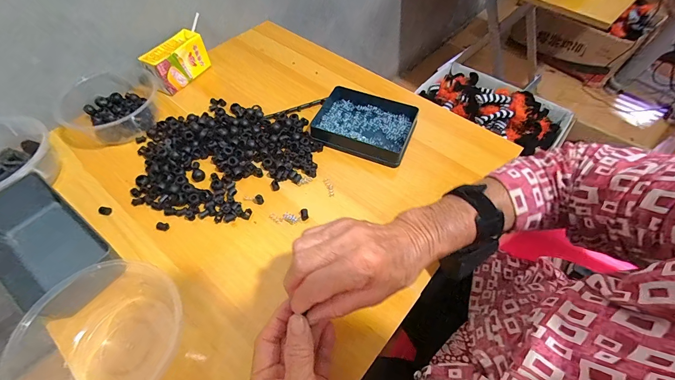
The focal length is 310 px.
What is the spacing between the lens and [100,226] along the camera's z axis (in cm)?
40.2

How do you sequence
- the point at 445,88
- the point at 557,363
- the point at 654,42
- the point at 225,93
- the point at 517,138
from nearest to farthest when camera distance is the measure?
the point at 557,363
the point at 225,93
the point at 517,138
the point at 445,88
the point at 654,42

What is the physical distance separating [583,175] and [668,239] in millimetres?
88

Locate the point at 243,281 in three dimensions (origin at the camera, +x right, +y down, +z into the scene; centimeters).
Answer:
(-11.1, 10.8, 36.4)

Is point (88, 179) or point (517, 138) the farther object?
point (517, 138)

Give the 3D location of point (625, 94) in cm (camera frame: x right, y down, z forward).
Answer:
(125.0, -41.5, 133.6)

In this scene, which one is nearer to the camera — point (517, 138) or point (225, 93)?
point (225, 93)

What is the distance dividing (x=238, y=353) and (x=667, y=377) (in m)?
0.33

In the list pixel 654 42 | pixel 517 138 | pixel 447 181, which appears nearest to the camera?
pixel 447 181

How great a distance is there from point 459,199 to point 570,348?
0.15 metres

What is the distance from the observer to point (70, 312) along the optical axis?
34.2 cm

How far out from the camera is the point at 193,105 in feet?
1.76

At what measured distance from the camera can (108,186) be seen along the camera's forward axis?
44.2 cm

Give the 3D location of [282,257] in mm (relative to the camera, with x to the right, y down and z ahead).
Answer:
(-68, 83, 381)

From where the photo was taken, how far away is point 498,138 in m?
0.49

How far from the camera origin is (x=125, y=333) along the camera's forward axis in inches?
13.05

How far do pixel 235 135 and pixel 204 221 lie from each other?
14.8 centimetres

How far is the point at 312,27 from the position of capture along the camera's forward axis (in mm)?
885

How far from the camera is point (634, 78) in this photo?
131.7 cm

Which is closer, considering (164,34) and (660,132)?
(164,34)

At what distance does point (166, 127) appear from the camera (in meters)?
0.50

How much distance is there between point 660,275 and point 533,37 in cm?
148.0

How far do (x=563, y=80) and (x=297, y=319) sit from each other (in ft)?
5.46
